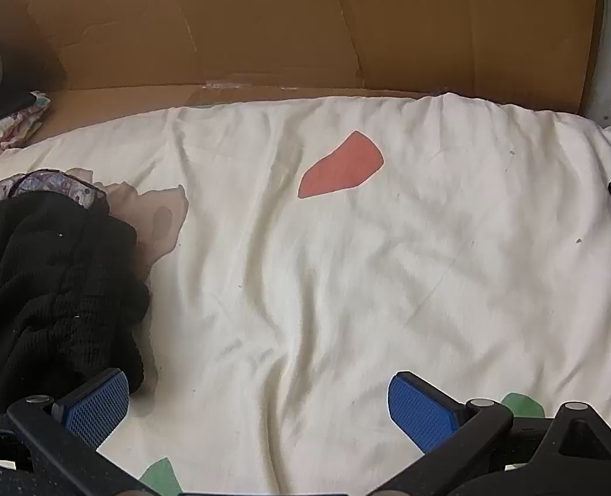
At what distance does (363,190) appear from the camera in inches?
13.28

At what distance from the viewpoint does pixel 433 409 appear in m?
0.108

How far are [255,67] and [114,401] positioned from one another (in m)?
0.451

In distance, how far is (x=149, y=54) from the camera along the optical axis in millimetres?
527

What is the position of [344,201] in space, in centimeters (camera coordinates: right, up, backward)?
(3.0, 3.6, -33.4)

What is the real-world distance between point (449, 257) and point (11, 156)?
0.563m

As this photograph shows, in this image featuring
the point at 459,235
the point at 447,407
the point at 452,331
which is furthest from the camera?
the point at 459,235

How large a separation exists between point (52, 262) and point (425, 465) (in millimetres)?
284

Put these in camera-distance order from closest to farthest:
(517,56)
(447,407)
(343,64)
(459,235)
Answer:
(447,407)
(459,235)
(517,56)
(343,64)

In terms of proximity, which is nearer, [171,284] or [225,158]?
[171,284]

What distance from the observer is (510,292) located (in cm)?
25.9

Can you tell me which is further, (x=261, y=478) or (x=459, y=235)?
(x=459, y=235)

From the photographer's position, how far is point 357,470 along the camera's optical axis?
0.698ft

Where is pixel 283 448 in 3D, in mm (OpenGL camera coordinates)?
(-11, -113, -228)

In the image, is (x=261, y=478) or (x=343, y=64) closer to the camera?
(x=261, y=478)

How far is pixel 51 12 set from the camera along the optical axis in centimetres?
50.9

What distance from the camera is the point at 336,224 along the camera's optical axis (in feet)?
1.053

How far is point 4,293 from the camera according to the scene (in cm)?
24.4

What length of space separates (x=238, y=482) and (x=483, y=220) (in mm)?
236

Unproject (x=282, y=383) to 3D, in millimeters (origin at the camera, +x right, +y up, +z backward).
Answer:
(-13, -81, -253)

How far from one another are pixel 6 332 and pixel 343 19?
398 mm

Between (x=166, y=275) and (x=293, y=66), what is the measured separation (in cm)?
28.0

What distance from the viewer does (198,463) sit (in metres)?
0.227
